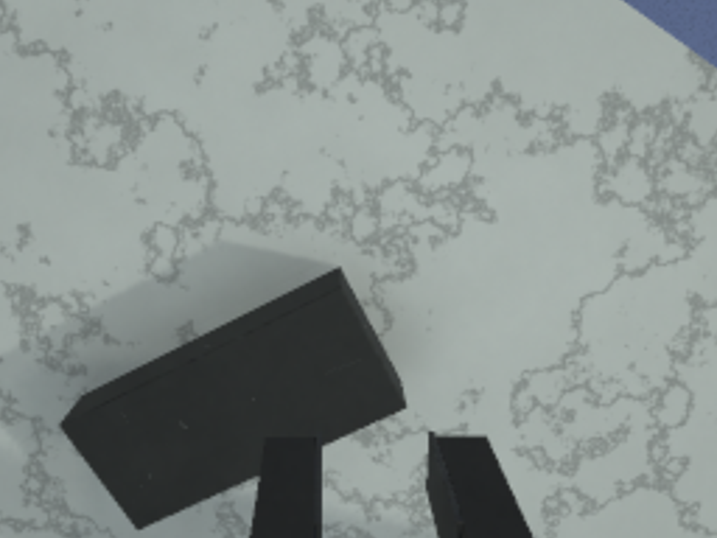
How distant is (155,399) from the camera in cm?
23.2

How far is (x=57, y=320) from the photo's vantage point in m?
0.25

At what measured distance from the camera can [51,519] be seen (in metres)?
0.28

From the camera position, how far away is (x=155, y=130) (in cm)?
22.9

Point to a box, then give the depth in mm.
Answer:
(236, 399), 233 mm

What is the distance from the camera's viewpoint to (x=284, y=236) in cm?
24.3

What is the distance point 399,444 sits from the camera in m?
0.27
